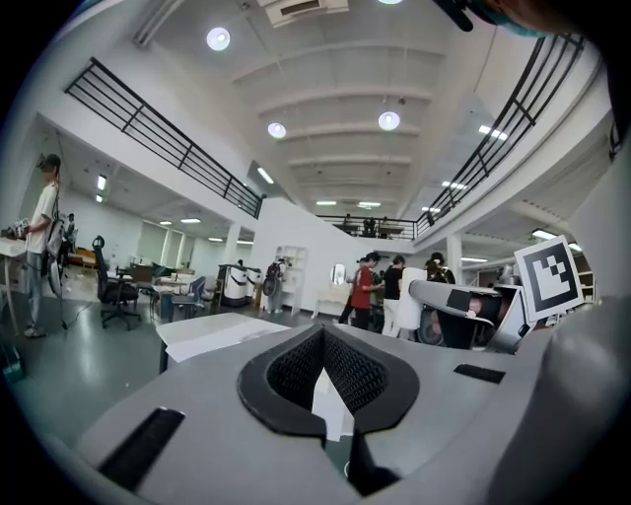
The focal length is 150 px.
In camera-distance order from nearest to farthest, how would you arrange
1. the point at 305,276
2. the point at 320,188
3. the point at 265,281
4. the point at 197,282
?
the point at 197,282 → the point at 265,281 → the point at 305,276 → the point at 320,188

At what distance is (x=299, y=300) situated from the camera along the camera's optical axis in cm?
415.5

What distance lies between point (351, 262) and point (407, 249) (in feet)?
8.688

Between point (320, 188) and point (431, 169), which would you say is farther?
point (320, 188)

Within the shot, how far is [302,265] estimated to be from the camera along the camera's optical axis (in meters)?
4.405

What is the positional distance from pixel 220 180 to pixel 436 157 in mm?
6650

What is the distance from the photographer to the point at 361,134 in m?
4.640

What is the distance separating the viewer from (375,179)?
672.8cm

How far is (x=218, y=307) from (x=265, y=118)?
21.121 feet

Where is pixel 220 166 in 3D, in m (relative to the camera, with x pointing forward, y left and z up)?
(3.389, 2.751, 2.409)

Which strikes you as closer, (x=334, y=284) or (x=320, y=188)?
(x=334, y=284)

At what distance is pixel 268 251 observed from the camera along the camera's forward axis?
475.0 cm

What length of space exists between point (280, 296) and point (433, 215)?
18.659 feet

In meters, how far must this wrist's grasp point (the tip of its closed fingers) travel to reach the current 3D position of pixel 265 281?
3.759

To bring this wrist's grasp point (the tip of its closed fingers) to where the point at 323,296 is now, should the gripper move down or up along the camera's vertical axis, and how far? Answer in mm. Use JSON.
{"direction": "down", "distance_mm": 1182}

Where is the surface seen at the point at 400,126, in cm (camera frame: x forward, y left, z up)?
(389.2, -286.1, 438.4)

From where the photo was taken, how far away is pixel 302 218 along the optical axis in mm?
4796

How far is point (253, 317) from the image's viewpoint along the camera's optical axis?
10.089 ft

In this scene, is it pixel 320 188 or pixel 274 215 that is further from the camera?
pixel 320 188

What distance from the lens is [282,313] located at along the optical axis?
3.777m

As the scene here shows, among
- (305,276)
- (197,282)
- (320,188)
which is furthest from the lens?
(320,188)

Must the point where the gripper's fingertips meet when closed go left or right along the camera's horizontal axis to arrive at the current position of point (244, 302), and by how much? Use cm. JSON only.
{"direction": "left", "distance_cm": 203.5}

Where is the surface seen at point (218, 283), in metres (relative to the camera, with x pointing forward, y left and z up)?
(3.325, 2.542, -0.799)

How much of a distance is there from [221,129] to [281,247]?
160.73 inches

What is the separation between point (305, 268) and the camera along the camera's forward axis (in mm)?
4447

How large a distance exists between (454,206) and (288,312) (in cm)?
540.7

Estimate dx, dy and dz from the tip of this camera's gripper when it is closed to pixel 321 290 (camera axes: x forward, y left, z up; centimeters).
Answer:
(400.6, -8.2, -103.0)
